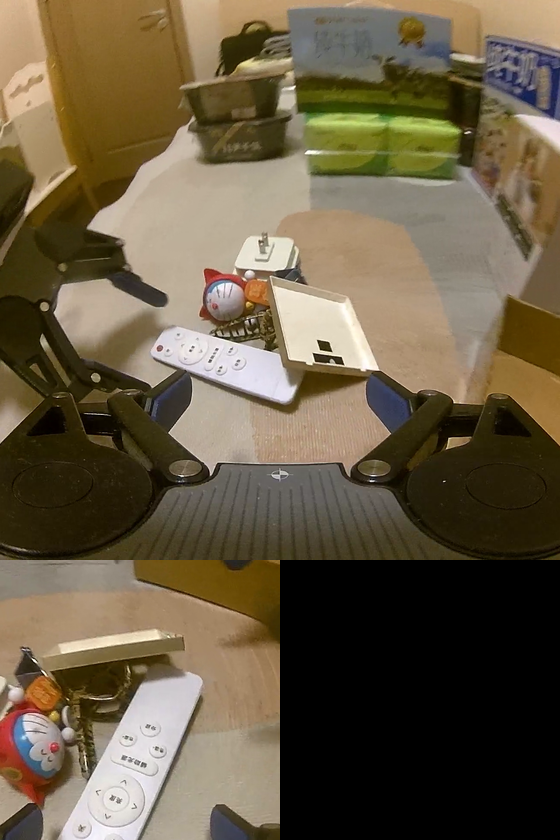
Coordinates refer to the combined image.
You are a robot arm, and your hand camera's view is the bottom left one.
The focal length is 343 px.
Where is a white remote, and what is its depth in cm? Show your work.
Location: (129, 775)
Edges: (100, 757), (163, 786)
Span in the image = sqrt((163 - 100)^2 + (786 - 757)^2) = 69 px
Actual span ≈ 4.0 cm
Distance = focal length * actual span / span in the image = 343 * 4.0 / 69 = 19.9 cm
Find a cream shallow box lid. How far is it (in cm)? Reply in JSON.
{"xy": [113, 648], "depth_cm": 20.3}
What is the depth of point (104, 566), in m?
0.39
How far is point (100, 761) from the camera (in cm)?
19.6
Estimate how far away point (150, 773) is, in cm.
18.9
